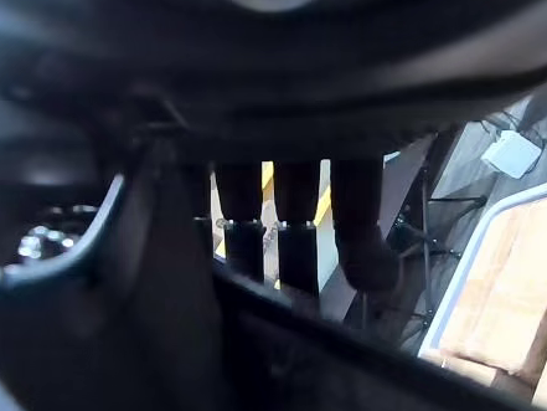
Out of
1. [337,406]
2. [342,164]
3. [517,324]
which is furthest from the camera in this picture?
[517,324]

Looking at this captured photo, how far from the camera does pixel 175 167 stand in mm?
64

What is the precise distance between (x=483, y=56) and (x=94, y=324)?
6.3cm

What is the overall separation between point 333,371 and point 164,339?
3.1 cm

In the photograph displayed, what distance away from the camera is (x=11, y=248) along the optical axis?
0.158 feet

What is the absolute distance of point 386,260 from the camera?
0.120m

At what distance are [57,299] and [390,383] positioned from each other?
0.169 feet

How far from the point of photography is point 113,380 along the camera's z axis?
0.057 metres

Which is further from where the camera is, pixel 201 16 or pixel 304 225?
pixel 304 225

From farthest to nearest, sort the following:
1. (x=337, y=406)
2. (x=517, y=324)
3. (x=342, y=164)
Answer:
1. (x=517, y=324)
2. (x=342, y=164)
3. (x=337, y=406)

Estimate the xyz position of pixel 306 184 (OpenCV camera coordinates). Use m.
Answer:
(0.011, -0.006, 0.128)

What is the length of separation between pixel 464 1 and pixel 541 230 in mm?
466

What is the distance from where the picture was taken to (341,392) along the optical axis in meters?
0.068

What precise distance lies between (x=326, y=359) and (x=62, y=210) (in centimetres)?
5.0

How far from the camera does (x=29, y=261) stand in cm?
4.4

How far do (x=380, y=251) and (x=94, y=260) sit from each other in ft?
0.301

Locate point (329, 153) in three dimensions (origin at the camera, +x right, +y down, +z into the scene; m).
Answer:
(0.010, -0.009, 0.070)

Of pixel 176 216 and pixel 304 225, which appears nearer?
pixel 176 216

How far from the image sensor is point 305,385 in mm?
73

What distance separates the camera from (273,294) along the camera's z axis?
0.247 feet

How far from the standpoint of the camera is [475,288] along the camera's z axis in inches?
18.46

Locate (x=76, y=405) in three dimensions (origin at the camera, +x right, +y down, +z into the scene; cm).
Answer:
(-3.1, 3.2, 5.4)

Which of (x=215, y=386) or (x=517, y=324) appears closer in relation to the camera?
(x=215, y=386)
